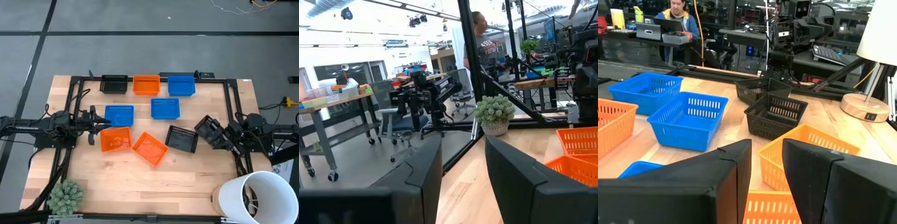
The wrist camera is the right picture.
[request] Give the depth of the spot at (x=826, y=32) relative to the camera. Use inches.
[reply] Roughly 21.3 in.
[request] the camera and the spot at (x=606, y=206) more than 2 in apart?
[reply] no
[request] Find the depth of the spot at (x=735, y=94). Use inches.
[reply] 26.9 in, roughly.
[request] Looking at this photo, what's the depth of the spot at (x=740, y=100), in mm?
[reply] Its depth is about 634 mm.
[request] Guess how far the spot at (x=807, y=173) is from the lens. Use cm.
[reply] 7.7 cm.
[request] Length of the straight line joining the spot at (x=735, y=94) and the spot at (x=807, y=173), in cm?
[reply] approx 61.5 cm
